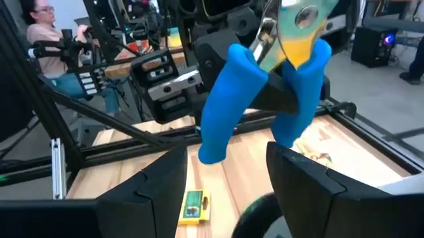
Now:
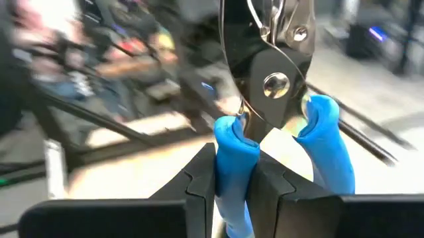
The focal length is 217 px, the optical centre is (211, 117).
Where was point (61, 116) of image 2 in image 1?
[65, 113]
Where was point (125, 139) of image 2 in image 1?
[131, 139]
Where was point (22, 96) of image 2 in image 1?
[26, 91]
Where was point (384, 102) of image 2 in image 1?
[395, 108]
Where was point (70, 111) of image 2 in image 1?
[74, 108]
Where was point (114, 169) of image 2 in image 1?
[117, 170]
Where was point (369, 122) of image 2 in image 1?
[379, 128]
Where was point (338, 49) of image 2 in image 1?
[346, 54]
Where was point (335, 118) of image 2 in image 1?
moved
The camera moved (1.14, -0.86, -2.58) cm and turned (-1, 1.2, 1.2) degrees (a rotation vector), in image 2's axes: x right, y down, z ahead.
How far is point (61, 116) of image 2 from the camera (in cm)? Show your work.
Match in image 1: (65, 113)
Lens distortion: small
Corrected for the turn = (65, 113) rotated by (1, -1.2, -1.2) degrees = (58, 112)
Disparity in y = 112 - 116 = -4 px, too small to triangulate
Depth by eye: about 52.3 cm
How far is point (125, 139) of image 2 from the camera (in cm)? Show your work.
Match in image 1: (131, 139)
Lens distortion: small
Corrected for the turn = (131, 139) rotated by (1, -1.2, -1.2) degrees = (126, 137)
Disparity in y = 137 - 139 = -2 px, too small to triangulate
Depth by eye: about 64.7 cm
